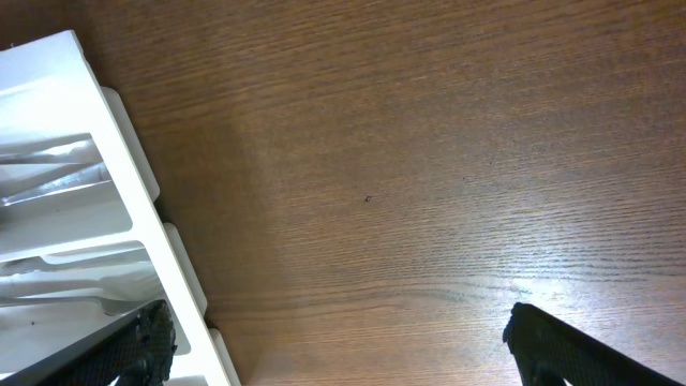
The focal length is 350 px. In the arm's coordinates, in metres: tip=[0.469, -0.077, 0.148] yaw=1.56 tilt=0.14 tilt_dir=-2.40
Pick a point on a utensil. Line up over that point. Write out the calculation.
Utensil: at (91, 176)
Where the gripper would land: (363, 169)
Offset right in the picture: about -0.203 m
Offset up in the picture: about -0.009 m
Picture right, in the arm's axes = (cos(yaw), sin(yaw)) = (cos(1.56), sin(1.56)) = (0.011, 1.000)
Picture up, in the arm's axes = (-sin(yaw), cos(yaw)) = (-1.000, 0.011)
Move = offset right * picture right + offset up * picture up = -0.203 * (0.011, 1.000) + (-0.009) * (-1.000, 0.011) = (0.007, -0.203) m
Goal = tip + move = (0.469, -0.077) + (0.007, -0.203) = (0.476, -0.280) m
Length of the move = sqrt(0.007^2 + (-0.203)^2) = 0.203 m
Lined up before moving (within 0.02 m)? 0.203 >= 0.02, so no
